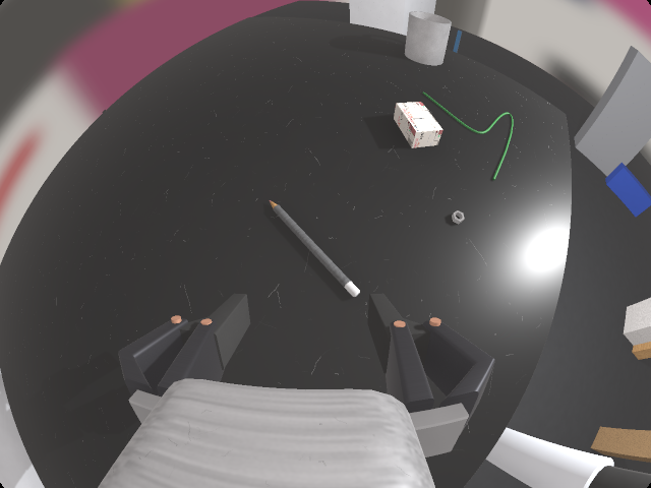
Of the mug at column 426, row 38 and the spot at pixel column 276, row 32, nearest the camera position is the mug at column 426, row 38.
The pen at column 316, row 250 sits 249 millimeters from the camera.
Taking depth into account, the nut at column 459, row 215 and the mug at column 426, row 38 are 401 millimeters apart.
